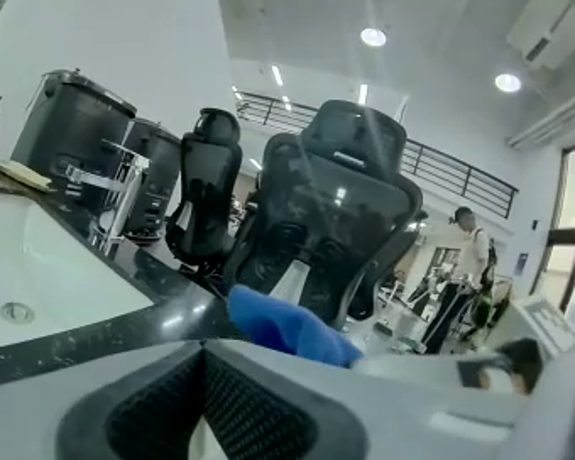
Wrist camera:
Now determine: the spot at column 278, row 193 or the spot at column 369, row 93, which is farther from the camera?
spot at column 369, row 93
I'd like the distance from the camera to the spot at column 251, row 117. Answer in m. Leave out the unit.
6.27
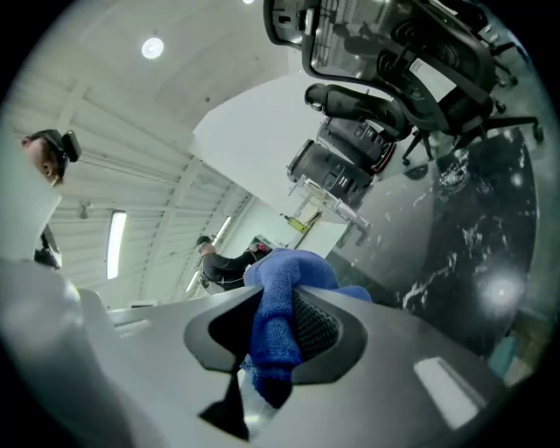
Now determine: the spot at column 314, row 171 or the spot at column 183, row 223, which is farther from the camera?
spot at column 183, row 223
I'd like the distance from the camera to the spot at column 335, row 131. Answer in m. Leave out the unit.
1.52
